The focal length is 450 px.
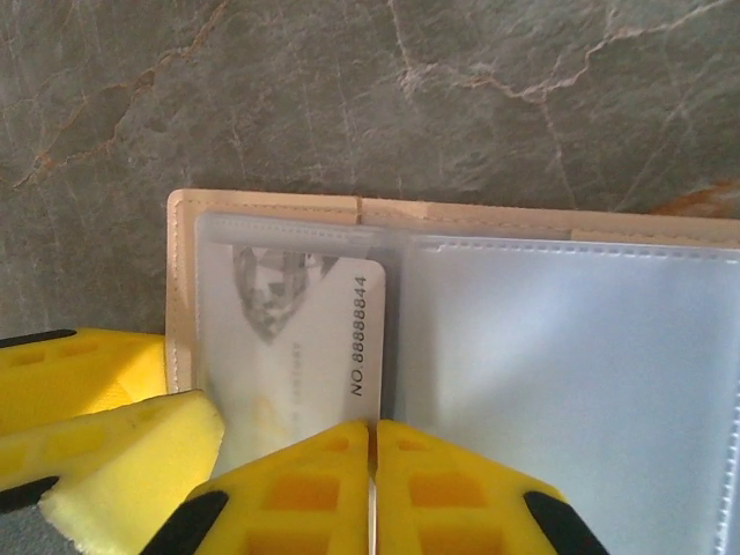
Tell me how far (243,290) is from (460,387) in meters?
0.056

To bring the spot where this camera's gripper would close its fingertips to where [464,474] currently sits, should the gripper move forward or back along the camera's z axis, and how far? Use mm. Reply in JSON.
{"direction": "back", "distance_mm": 23}

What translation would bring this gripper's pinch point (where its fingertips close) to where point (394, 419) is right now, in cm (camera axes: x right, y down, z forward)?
(0.4, -0.5, 0.1)

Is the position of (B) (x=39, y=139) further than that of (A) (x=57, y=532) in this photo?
Yes

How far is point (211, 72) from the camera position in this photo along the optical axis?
0.120 metres

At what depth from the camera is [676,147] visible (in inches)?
2.84

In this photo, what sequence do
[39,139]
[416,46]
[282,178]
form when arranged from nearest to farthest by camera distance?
[416,46]
[282,178]
[39,139]

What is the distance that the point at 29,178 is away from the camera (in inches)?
6.83

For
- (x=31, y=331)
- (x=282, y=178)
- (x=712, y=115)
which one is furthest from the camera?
(x=31, y=331)

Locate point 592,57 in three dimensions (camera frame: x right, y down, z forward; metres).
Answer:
(0.037, -0.037, 0.076)

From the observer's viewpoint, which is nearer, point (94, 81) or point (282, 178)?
point (282, 178)

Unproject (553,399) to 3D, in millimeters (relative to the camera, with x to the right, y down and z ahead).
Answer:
(31, 22, 78)

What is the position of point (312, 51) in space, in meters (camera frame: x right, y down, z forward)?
(-0.014, -0.051, 0.104)

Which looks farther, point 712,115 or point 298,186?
point 298,186

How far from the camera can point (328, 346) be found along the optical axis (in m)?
0.097

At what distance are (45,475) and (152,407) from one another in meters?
0.024

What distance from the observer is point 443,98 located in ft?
0.295

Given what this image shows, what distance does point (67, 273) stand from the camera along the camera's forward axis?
6.60 inches

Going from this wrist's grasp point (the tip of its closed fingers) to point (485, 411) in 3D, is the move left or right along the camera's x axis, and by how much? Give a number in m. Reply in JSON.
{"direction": "right", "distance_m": 0.020}

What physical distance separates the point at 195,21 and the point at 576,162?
105 millimetres

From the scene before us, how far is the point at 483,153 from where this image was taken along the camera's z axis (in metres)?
0.087

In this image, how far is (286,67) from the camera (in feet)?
0.354

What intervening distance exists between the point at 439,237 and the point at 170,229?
8.1 cm

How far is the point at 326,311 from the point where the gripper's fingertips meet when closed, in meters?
0.029

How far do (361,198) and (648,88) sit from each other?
57 millimetres

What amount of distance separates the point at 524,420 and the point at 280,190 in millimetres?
76

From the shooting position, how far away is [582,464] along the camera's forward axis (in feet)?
0.251
